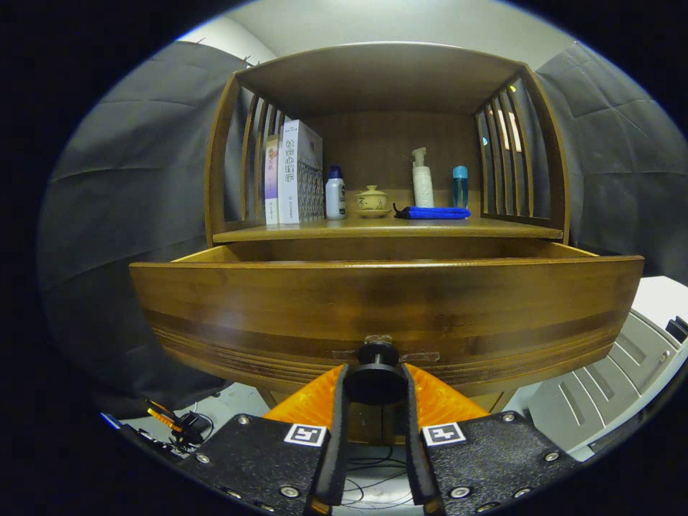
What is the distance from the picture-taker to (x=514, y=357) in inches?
5.42

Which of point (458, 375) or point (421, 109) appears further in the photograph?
point (421, 109)

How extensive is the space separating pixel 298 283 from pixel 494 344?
155mm

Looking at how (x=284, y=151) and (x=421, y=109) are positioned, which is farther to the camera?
(x=421, y=109)

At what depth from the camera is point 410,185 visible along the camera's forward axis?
0.565 metres

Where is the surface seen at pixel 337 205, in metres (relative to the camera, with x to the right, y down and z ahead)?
(-0.016, -0.127, 0.484)

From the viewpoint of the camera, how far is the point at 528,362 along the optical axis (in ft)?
0.441

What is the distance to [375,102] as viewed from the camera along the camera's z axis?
18.86 inches

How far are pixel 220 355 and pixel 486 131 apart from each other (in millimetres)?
722

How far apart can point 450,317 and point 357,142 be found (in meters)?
0.584

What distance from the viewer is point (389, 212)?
1.649ft

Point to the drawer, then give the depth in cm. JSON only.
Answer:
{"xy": [381, 300], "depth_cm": 14.7}

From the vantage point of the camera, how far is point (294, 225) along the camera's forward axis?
1.274 feet

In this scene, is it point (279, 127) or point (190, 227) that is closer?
point (279, 127)

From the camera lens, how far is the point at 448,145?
516mm

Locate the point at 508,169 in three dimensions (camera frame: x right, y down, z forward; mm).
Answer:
(332, -220, 366)

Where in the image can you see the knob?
[377, 370]

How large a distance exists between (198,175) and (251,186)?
1.968 feet

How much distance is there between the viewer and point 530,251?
269 mm
